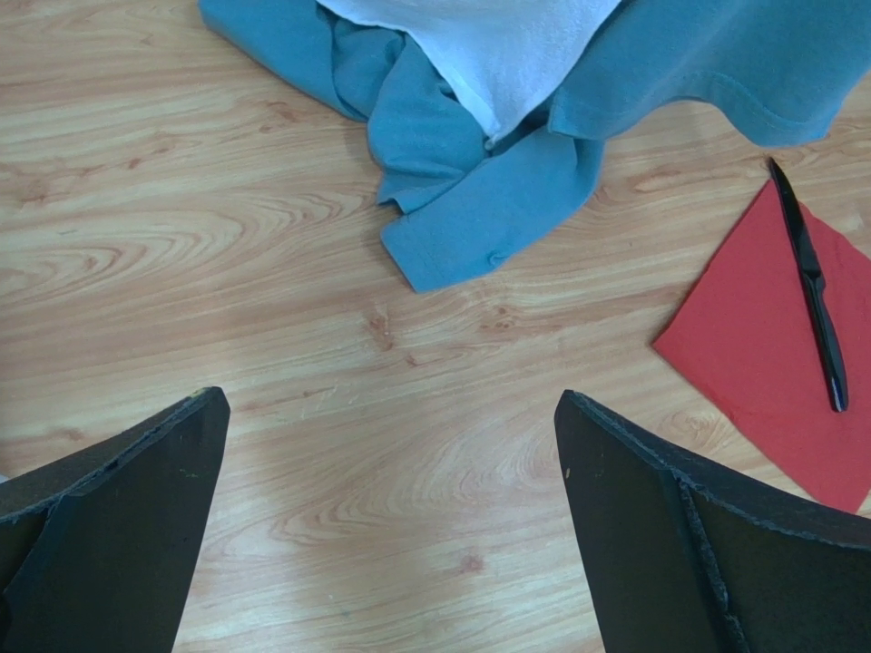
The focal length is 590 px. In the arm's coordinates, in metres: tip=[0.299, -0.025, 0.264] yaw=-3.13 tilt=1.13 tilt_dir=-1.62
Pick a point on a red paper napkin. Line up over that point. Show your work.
Red paper napkin: at (738, 343)
Where the gripper would land: (341, 455)
Error right in the picture ~ 0.304 m
Error up in the picture ~ 0.091 m
Picture right, in the arm's axes = (cos(yaw), sin(yaw)) = (cos(-3.13), sin(-3.13)) = (-1.000, -0.012)
Picture up, in the arm's axes = (-sin(yaw), cos(yaw)) = (0.012, -1.000)
Move = error right * picture right + error up * picture up = 0.304 * (-1.000, -0.012) + 0.091 * (0.012, -1.000) = (-0.303, -0.095) m
Target = tip + move = (0.299, -0.025) + (-0.303, -0.095) = (-0.004, -0.120) m
Distance to move = sqrt((-0.303)**2 + (-0.095)**2) = 0.318 m
Lined up before the move (within 0.02 m)? 0.318 >= 0.02, so no
